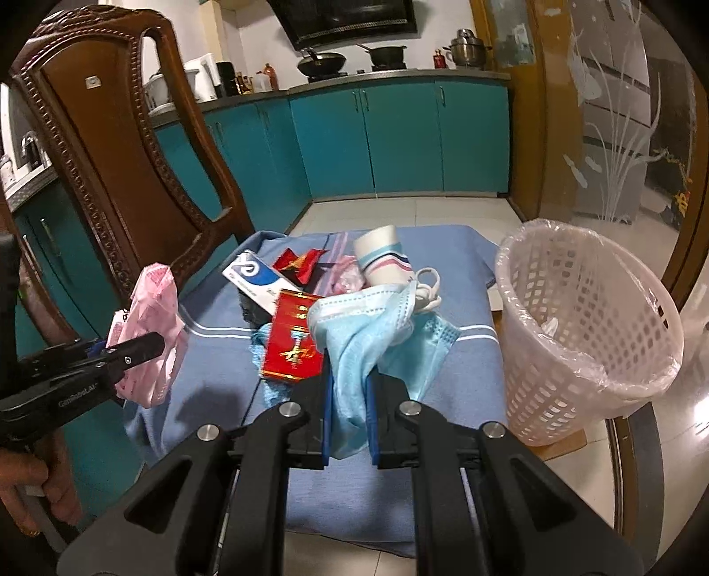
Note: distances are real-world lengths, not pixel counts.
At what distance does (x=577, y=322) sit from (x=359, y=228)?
1155 mm

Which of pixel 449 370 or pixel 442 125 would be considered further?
pixel 442 125

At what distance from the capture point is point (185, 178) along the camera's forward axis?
702 millimetres

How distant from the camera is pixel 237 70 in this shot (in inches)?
55.75

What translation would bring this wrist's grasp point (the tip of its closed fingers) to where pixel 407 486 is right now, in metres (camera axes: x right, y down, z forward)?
(0.043, 0.114, 0.038)

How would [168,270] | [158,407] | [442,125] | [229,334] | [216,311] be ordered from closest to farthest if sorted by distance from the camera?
1. [168,270]
2. [158,407]
3. [229,334]
4. [216,311]
5. [442,125]

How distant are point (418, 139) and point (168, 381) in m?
1.568

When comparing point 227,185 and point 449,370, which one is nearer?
point 449,370

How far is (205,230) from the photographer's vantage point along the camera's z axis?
38.3 cm

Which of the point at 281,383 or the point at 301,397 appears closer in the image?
the point at 301,397

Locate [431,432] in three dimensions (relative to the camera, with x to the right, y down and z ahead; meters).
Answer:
(0.021, 0.038, 0.063)

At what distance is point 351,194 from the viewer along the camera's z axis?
1.649m

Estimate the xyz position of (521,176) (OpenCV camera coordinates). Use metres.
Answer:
(0.919, -0.609, 1.172)

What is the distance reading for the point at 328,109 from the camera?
1.309 m

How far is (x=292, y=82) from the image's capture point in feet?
5.220

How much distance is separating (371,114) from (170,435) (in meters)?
1.589

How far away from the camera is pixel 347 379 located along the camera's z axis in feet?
0.308

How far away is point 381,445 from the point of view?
62 millimetres

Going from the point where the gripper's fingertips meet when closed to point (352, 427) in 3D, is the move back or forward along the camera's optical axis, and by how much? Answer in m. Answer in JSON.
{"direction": "back", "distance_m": 0.039}

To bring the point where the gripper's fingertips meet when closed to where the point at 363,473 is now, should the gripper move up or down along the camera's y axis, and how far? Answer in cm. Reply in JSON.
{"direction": "down", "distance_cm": 11.0}

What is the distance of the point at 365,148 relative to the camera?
1.436 meters

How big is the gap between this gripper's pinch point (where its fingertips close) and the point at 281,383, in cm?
14.6

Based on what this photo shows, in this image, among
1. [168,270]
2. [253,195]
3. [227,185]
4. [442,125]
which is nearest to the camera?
[168,270]

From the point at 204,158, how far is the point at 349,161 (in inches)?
50.01

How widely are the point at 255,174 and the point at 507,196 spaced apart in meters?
1.436

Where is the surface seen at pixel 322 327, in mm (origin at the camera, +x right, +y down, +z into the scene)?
(-12, 16, 112)

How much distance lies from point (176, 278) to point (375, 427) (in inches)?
14.22
